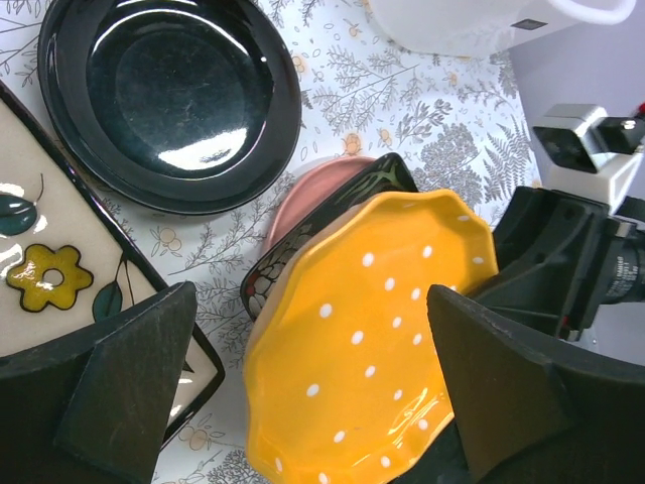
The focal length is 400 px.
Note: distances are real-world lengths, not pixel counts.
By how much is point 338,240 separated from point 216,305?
0.393 feet

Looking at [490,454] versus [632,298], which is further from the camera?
[632,298]

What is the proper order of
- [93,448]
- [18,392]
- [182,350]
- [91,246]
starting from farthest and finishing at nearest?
[91,246], [182,350], [93,448], [18,392]

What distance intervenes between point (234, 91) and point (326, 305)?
0.515 ft

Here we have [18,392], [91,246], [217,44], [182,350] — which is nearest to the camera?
[18,392]

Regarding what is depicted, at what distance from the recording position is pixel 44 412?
68mm

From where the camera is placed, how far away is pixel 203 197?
0.769 feet

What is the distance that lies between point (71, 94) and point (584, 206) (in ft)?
0.97

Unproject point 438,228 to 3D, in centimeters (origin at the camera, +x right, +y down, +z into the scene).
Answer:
(7.5, -1.0, 23.7)

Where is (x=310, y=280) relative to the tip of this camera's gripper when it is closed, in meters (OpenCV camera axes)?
(0.000, -0.001, 0.044)

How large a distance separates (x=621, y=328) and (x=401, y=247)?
61.6cm

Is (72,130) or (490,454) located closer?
(490,454)

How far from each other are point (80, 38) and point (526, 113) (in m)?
0.59

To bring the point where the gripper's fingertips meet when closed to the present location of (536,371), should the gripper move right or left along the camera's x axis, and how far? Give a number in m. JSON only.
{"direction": "right", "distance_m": 0.045}

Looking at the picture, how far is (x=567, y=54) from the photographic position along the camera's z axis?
52.4 centimetres

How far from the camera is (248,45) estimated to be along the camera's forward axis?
0.851ft

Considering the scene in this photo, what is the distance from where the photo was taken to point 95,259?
199mm

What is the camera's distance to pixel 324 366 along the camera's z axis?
0.704ft

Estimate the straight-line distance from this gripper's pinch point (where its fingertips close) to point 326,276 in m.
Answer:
0.05

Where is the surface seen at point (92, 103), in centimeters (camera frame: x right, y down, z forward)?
(-11.8, -7.5, 20.7)

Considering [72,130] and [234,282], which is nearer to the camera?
[72,130]

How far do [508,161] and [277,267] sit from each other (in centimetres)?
39.4

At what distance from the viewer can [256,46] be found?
0.26 metres

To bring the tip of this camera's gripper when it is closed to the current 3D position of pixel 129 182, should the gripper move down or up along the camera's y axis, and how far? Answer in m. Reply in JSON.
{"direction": "up", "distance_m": 0.053}

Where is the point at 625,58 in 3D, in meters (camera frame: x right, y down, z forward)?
(0.384, -0.230, 0.483)

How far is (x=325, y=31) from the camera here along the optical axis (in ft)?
1.12

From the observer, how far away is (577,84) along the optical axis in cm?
52.8
